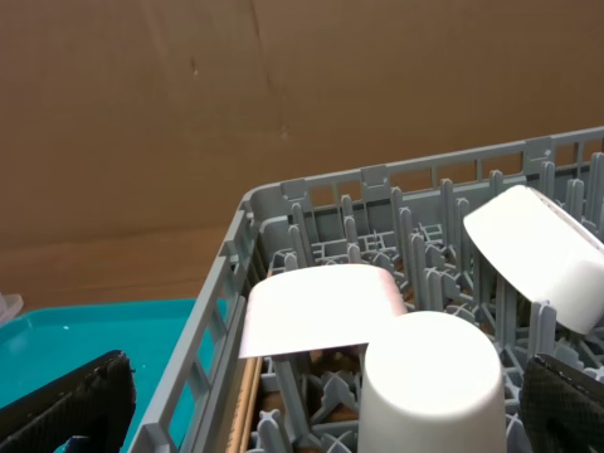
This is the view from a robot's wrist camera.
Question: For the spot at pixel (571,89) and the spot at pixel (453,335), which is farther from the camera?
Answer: The spot at pixel (571,89) is deeper.

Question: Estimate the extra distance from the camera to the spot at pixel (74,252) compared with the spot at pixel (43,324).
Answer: The gap is 0.196 metres.

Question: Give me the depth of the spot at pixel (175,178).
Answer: Depth: 0.647 metres.

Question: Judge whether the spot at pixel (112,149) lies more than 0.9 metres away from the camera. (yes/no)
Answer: no

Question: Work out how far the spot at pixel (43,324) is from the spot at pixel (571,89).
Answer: 0.708 metres or so.

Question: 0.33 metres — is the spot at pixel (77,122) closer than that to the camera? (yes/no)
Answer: no

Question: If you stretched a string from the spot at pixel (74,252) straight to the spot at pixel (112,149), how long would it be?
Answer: I get 0.184 metres.

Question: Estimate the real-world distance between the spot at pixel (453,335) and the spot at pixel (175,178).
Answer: I'd say 0.553 metres.

